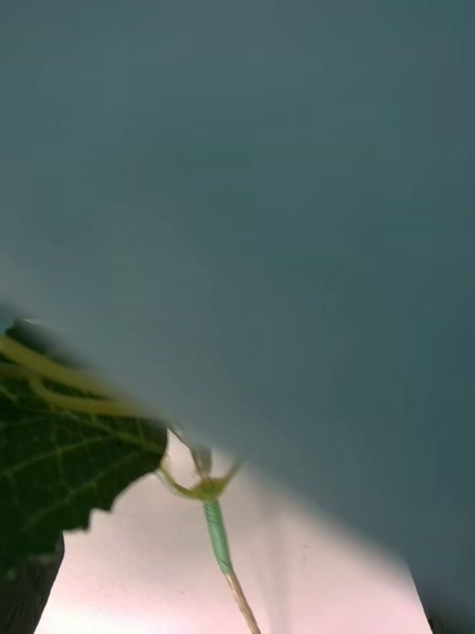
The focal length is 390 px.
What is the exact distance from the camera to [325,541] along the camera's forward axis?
5.99 inches

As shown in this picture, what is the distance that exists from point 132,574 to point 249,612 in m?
0.056

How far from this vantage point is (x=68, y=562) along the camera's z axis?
0.141m

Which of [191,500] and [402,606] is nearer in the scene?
[191,500]

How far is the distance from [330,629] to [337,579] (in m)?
0.036

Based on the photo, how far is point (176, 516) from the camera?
13.8 cm

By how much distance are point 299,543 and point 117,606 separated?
0.078 m

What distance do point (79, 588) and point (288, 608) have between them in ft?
0.289

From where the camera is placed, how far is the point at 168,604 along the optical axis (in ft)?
0.517

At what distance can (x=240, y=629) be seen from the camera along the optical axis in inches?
6.68

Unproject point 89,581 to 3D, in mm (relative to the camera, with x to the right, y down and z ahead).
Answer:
(-56, 101, 147)

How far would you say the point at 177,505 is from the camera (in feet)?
0.446

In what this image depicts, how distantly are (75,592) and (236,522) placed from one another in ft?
0.227

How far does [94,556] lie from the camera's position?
14.2cm

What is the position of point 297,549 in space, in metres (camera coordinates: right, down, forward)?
(0.025, 0.092, 0.152)

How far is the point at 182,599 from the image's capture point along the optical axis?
0.157 metres

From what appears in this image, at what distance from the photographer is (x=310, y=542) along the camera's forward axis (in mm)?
151

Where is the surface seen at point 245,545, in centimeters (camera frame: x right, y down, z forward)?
(0.4, 8.8, 14.8)

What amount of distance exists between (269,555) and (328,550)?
0.024 meters

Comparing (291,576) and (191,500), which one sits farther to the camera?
(291,576)

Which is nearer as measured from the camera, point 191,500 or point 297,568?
point 191,500
